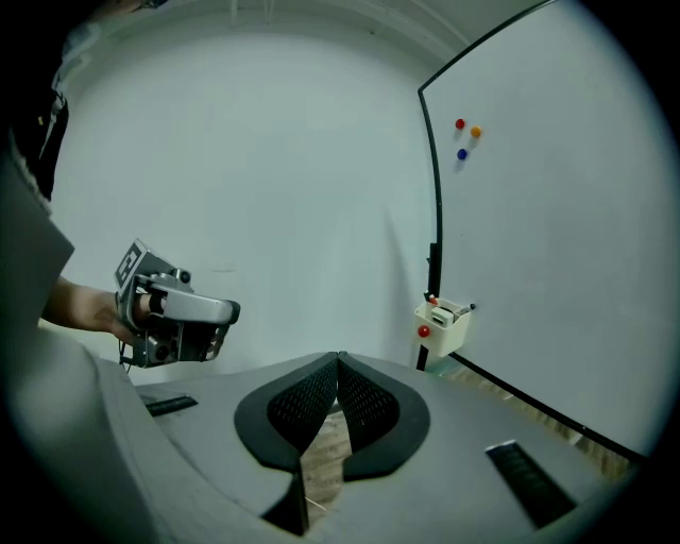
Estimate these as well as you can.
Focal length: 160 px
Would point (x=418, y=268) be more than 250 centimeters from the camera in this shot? No
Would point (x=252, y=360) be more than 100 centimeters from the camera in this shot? No
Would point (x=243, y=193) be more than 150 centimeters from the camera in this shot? No
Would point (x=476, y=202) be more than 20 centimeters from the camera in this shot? Yes
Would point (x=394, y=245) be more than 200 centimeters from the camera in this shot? No
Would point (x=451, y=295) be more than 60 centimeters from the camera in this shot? No
